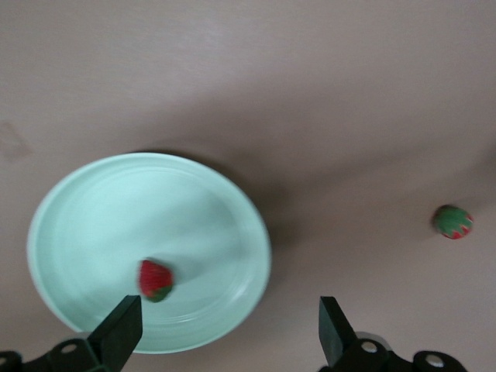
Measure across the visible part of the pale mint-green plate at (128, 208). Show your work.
Real span ≈ 19.7 cm
Edges: (36, 211), (264, 290)
Apparent span = √((264 - 36)² + (290 - 211)²) = 241 px
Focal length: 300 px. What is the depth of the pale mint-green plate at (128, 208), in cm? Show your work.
Depth = focal length × real span / apparent span = 300 × 19.7 / 241 = 24.5 cm
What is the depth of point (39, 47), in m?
0.220
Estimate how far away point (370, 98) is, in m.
0.259
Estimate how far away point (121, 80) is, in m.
0.233
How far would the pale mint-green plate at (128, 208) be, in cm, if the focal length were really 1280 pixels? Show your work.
Depth = focal length × real span / apparent span = 1280 × 19.7 / 241 = 104.6 cm
